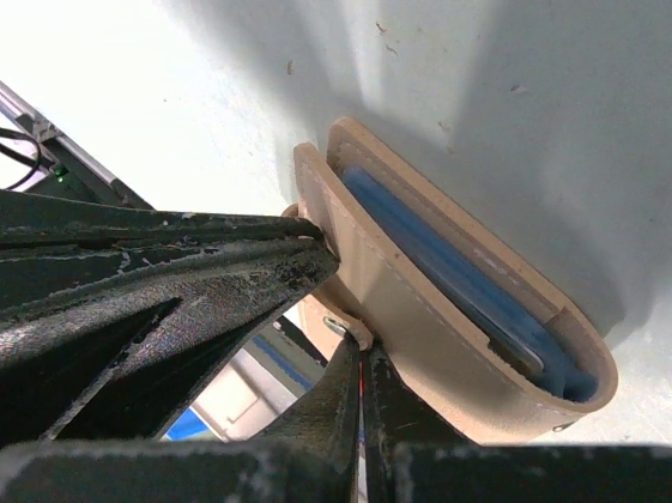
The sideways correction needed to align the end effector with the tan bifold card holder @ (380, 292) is 0.4 centimetres to the right.
